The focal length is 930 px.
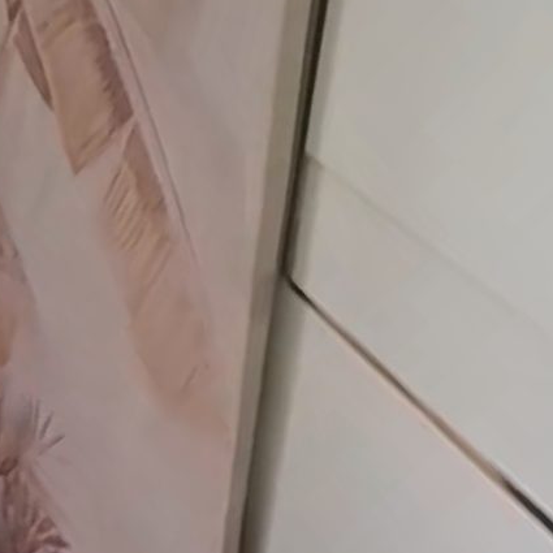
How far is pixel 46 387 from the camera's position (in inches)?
44.87

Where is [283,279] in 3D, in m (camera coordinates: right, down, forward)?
(0.004, 0.002, 0.682)

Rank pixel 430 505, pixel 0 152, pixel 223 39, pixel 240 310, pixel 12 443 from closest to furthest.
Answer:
pixel 223 39 < pixel 240 310 < pixel 430 505 < pixel 0 152 < pixel 12 443

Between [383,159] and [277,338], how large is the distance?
18.7cm

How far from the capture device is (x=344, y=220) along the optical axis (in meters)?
0.613

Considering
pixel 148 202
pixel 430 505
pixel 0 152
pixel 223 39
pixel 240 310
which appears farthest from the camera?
pixel 0 152

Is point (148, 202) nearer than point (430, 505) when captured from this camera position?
Yes

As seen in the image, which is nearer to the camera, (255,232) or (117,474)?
(255,232)

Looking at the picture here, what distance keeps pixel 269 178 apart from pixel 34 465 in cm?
76.3

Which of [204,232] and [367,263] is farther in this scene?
[204,232]

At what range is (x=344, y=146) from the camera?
591 mm

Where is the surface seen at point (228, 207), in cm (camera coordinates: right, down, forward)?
(-3.4, -4.8, 65.4)

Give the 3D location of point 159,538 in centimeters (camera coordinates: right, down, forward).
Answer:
(-12.5, 28.0, 97.5)

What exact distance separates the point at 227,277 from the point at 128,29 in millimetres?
198

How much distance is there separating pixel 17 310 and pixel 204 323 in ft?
1.612

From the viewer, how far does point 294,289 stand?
68.2cm

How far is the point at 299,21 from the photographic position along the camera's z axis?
0.549 m

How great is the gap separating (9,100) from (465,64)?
0.546m

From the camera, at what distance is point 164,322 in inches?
31.03

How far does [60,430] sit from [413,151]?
0.712m

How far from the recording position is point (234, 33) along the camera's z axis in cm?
58.4

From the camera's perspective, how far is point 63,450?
1.158m

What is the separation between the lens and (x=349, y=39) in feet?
1.821
